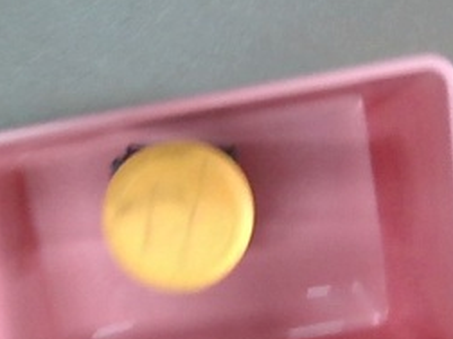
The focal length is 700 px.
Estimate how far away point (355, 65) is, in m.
0.250
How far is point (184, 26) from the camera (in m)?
0.243
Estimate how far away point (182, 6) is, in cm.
24.1
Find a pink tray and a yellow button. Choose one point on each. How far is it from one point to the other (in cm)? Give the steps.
Pink tray: at (437, 271), depth ≈ 22.2 cm
Yellow button: at (180, 217), depth ≈ 17.6 cm
Gap in the image plane ≈ 8.1 cm
Depth gap = 22.2 - 17.6 = 4.6 cm
Distance = √(gap in the image plane² + depth gap²) = √(8.1² + 4.6²) = 9.3 cm
